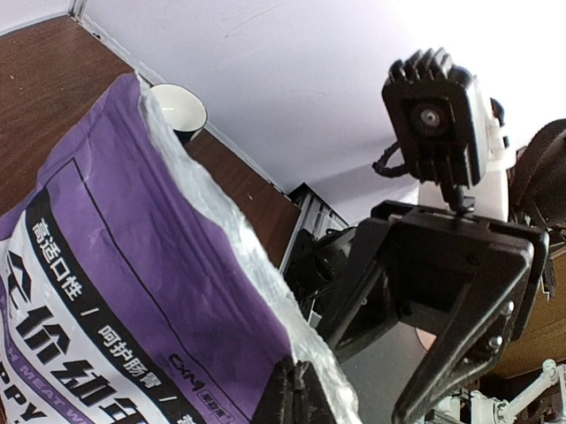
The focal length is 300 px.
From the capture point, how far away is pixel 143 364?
4.18 inches

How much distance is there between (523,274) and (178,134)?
44.7 centimetres

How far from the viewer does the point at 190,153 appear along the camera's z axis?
1.614ft

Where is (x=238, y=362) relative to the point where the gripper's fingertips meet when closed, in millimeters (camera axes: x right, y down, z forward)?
(-21, 0, 9)

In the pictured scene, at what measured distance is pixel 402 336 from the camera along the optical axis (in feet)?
2.118

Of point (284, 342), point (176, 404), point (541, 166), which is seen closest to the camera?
point (284, 342)

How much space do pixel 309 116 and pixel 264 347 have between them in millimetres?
518

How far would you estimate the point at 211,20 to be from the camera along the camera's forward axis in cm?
46.1

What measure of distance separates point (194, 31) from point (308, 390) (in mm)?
613

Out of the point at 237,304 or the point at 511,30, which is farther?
the point at 511,30

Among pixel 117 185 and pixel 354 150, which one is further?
pixel 354 150

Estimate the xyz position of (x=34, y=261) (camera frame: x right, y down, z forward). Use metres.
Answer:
(-0.107, 0.017, 0.092)

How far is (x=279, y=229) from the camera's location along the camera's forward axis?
0.551 m

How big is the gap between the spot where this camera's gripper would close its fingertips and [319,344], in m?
0.014

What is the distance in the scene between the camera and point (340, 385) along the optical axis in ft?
0.315

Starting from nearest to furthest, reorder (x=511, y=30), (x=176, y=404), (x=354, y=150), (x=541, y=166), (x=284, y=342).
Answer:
1. (x=284, y=342)
2. (x=176, y=404)
3. (x=541, y=166)
4. (x=511, y=30)
5. (x=354, y=150)

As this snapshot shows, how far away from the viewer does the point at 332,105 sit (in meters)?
0.525

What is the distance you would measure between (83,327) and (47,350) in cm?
2.7

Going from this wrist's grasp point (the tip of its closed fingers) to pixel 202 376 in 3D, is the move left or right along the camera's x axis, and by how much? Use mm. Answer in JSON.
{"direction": "left", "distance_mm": 38}

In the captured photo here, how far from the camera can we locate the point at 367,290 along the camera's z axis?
0.127 m

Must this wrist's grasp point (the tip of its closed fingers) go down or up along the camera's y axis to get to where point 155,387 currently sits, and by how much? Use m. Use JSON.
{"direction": "down", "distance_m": 0.021}

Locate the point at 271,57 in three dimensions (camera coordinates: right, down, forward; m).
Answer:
(-0.036, -0.298, 0.489)

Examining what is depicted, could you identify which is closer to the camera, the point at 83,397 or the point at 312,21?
the point at 83,397

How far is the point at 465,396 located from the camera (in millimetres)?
692

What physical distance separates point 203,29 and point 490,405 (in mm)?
1223

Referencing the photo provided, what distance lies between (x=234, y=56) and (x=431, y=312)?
0.539m

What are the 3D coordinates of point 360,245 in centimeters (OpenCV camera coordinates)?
(3.4, 1.2, 14.1)
